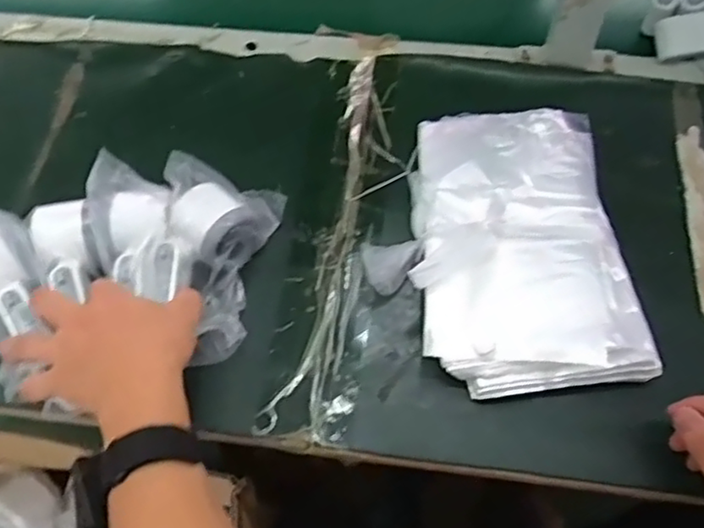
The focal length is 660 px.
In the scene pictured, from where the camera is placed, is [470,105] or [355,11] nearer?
[470,105]

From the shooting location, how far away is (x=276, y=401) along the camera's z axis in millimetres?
502

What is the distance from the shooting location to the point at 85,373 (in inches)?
17.19

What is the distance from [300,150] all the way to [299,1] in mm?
1468

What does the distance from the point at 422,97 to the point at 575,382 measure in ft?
0.973

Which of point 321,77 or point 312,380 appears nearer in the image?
point 312,380

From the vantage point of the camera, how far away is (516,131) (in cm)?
58.3

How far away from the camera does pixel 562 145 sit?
56.8 centimetres

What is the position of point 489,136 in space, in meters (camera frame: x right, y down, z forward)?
(0.120, -0.112, 0.576)

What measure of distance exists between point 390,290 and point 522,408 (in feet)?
0.462

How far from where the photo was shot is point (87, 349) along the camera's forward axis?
446 millimetres

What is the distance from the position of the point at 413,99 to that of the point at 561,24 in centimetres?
15.9

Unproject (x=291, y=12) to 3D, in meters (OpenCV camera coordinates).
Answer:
(-0.183, -0.761, 1.986)

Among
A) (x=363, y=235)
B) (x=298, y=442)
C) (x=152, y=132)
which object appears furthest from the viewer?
(x=152, y=132)

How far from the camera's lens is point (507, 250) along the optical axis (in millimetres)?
511

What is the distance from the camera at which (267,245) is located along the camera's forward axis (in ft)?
1.895

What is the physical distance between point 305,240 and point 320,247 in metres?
0.016

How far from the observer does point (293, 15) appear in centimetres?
201.0

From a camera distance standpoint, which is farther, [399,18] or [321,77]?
[399,18]

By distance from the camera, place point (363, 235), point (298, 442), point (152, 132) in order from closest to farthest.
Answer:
point (298, 442), point (363, 235), point (152, 132)

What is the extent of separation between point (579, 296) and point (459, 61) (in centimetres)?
28.3

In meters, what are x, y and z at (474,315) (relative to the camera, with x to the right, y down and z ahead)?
(0.091, 0.038, 0.491)

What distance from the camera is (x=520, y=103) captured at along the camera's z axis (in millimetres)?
616
